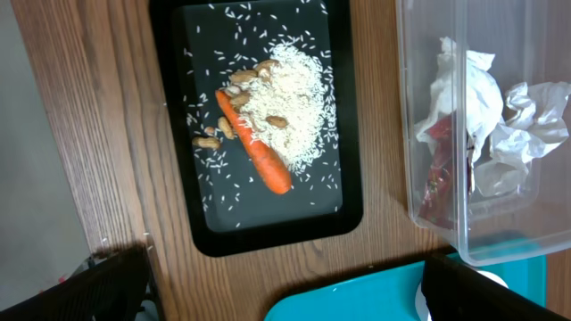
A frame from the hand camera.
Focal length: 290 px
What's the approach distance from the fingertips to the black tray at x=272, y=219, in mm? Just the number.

209

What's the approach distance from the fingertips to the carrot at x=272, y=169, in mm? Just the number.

204

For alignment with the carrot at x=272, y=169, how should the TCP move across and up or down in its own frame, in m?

0.015 left; 0.073 down

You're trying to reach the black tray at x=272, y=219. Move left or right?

left

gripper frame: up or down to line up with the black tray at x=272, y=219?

down

